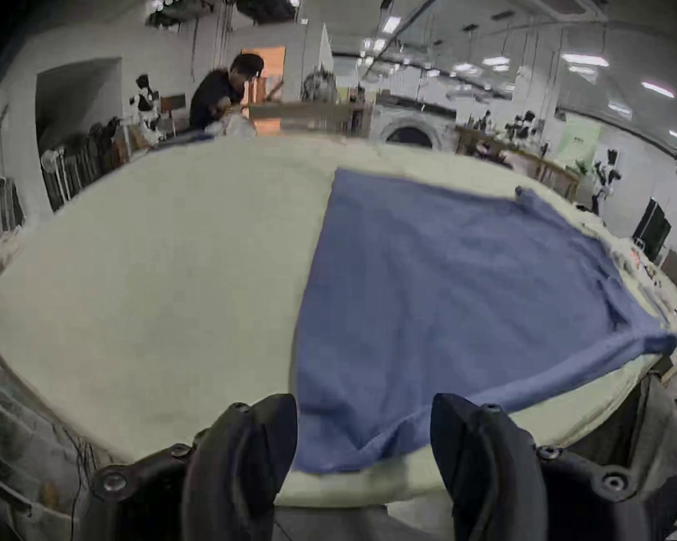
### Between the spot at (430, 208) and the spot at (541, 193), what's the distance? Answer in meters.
~0.842 meters

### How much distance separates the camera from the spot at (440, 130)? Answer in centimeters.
~138.2 centimeters

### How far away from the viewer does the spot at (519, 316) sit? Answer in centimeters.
~20.0 centimeters

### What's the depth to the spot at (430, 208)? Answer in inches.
~14.1 inches

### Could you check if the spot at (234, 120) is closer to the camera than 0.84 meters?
Nope

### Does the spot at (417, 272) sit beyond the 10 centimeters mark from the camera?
Yep

